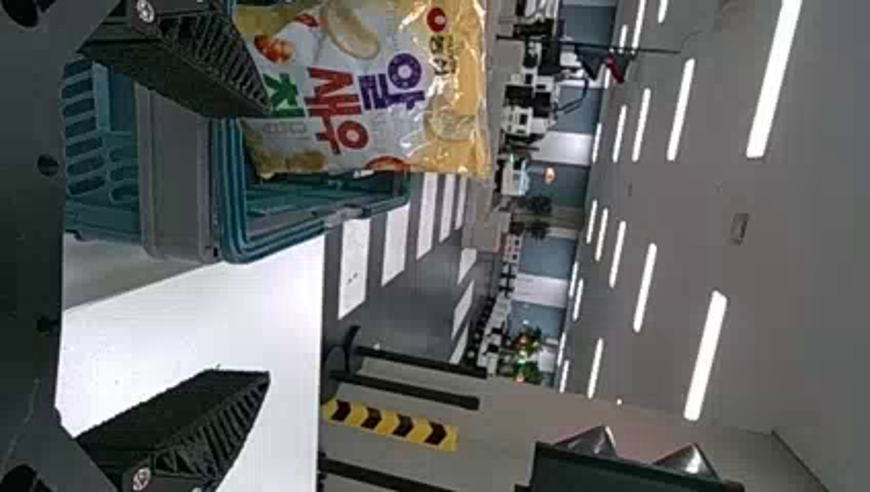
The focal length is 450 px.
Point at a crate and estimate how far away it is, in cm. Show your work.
Pixel: (167, 191)
Edge pixels: (192, 259), (238, 129)
Size in pixels = √((238 − 192)² + (259 − 129)²) = 138 px
Physical size ≈ 6.3 cm
Distance from the camera = focal length × physical size ÷ size in pixels = 450 × 6.3 ÷ 138 = 20.5 cm
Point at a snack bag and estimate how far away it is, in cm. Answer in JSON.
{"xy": [372, 70], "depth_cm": 35.7}
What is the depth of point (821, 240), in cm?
259.9
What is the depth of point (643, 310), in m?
6.066
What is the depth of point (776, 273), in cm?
299.9
